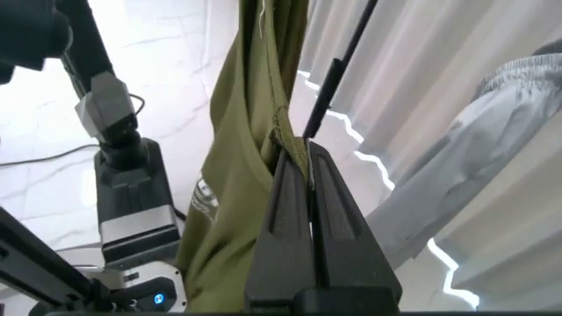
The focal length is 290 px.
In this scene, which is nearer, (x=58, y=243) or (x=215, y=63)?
(x=58, y=243)

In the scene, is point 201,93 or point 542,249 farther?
point 201,93

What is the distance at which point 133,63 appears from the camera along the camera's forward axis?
1.732 m

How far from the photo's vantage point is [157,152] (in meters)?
0.697

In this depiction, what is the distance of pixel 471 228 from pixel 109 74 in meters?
1.398

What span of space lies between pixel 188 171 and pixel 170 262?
0.790 meters

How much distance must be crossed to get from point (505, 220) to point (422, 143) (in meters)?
0.455

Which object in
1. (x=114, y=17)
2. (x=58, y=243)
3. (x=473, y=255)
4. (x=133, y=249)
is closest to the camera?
(x=133, y=249)

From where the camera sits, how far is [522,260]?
40.49 inches

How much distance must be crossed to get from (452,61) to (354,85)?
2.068 feet

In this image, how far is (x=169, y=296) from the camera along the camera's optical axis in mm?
530

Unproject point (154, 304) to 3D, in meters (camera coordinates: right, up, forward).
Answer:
(-0.231, -0.274, 0.520)

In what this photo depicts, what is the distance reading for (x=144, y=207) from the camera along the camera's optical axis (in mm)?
612

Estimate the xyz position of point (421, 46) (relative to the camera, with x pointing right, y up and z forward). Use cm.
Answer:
(62.5, 48.3, 124.8)

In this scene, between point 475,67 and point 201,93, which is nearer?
point 475,67

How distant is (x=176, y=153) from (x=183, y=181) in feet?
0.556

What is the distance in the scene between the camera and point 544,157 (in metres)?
0.941

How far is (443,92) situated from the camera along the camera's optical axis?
123.2cm

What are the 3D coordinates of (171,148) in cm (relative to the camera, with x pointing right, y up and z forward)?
(-52.2, 3.7, 137.5)

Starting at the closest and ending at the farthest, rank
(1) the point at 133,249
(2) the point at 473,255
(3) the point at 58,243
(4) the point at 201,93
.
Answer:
(1) the point at 133,249, (3) the point at 58,243, (2) the point at 473,255, (4) the point at 201,93

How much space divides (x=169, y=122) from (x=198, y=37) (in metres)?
0.925

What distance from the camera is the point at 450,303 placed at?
118.3 centimetres

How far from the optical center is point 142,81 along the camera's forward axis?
1640 millimetres
